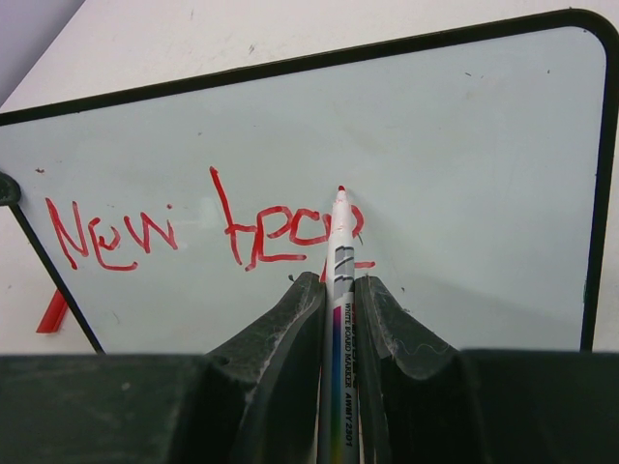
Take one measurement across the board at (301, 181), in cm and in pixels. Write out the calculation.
Physical size ≈ 29.1 cm
Opposite edges: (19, 184), (610, 179)
Size in pixels = √((610 - 19)² + (184 - 179)²) = 591 px
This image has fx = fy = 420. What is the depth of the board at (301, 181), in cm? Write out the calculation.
Distance = focal length × physical size / size in pixels = 420 × 29.1 / 591 = 20.7 cm
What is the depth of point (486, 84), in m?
0.17
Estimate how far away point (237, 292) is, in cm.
23.3
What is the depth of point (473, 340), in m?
0.23
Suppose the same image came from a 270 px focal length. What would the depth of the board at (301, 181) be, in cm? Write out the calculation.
Distance = focal length × physical size / size in pixels = 270 × 29.1 / 591 = 13.3 cm
